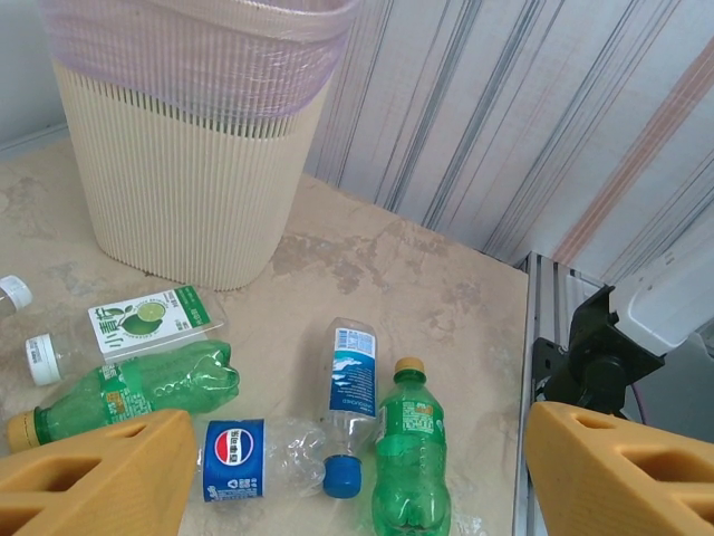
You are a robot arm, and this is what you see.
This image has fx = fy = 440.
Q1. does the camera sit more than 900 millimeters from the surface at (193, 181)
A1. no

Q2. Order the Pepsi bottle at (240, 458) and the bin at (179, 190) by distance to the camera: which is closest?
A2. Closer: the Pepsi bottle

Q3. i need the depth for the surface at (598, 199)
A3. The depth is 65.8 centimeters.

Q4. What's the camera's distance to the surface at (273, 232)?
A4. About 49.2 centimeters from the camera.

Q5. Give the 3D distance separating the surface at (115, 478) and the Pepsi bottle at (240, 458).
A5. Around 26.6 centimeters.

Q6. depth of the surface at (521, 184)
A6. Roughly 68.6 centimeters from the viewpoint.

